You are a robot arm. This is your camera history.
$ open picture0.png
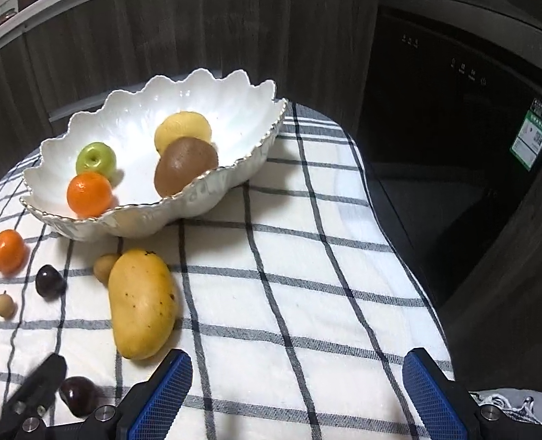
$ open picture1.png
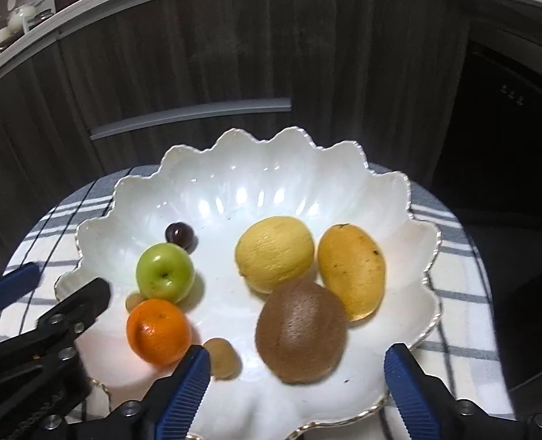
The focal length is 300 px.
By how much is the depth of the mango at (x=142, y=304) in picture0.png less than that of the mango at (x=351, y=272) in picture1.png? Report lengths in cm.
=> 2.8
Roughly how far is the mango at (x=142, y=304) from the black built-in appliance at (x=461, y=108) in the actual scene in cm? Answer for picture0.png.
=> 49.9
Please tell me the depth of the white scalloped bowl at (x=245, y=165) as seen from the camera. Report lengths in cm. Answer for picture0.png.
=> 22.5
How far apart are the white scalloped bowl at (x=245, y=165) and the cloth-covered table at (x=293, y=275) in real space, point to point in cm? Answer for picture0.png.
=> 9.2
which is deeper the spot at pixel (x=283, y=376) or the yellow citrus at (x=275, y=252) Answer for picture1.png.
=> yellow citrus at (x=275, y=252)
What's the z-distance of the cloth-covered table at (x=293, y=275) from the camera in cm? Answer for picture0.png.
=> 21.5
